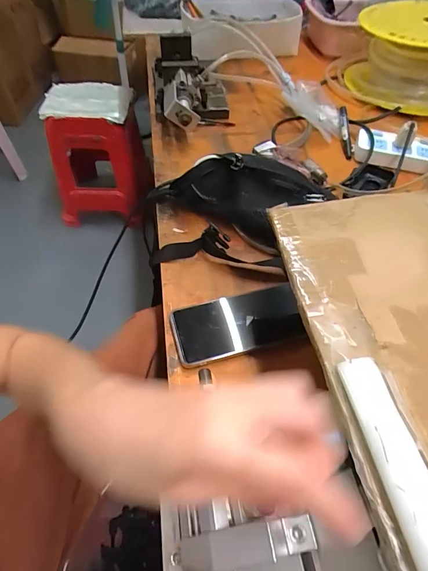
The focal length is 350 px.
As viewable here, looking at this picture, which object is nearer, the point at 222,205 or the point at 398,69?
the point at 222,205

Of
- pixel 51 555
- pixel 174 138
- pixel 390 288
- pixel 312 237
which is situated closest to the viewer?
pixel 390 288

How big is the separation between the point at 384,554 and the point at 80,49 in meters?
2.889

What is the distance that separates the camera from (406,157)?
59.4 cm

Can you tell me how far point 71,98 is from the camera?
4.507ft

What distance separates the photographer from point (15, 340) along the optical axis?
0.325 m

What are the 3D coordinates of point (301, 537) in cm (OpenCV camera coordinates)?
(6.0, 17.2, 23.8)

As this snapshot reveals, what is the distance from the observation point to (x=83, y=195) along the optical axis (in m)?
1.569

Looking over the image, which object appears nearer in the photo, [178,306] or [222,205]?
[178,306]

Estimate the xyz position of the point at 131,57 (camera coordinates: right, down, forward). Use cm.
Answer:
(-55.9, -155.0, 237.0)

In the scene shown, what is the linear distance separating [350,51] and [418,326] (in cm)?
90.6

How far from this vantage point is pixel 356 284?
0.287 metres

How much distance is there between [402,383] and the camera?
0.763 ft

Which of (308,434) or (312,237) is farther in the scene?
(312,237)

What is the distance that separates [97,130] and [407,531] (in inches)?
57.47

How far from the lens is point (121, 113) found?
1.315 m

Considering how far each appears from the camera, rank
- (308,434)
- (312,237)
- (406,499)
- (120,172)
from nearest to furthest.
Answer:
1. (308,434)
2. (406,499)
3. (312,237)
4. (120,172)

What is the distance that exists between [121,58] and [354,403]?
99.74 inches

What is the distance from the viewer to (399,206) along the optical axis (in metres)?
0.342

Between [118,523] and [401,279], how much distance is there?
0.476 m

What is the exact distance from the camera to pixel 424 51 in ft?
2.285

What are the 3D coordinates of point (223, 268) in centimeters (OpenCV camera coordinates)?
(1.3, -2.4, 48.0)

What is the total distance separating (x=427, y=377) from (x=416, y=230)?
147mm
